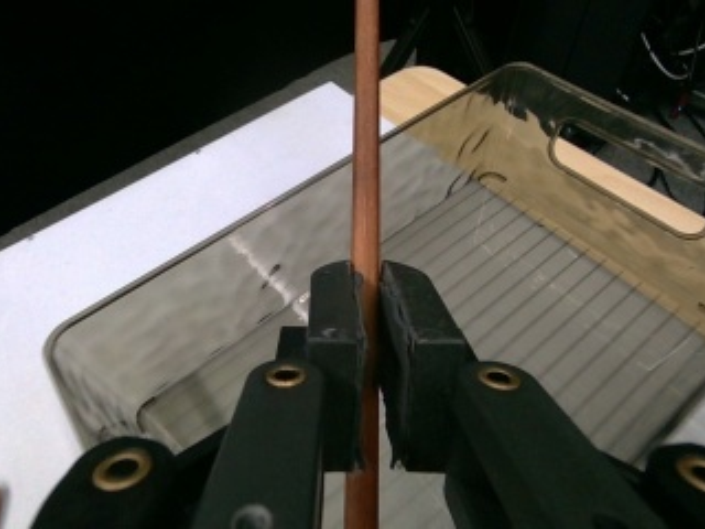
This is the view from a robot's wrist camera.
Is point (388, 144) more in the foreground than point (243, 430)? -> no
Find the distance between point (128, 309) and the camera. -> 18.4 centimeters
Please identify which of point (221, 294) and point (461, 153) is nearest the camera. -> point (221, 294)
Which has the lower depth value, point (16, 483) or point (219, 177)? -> point (16, 483)
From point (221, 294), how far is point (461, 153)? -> 15.9 centimeters
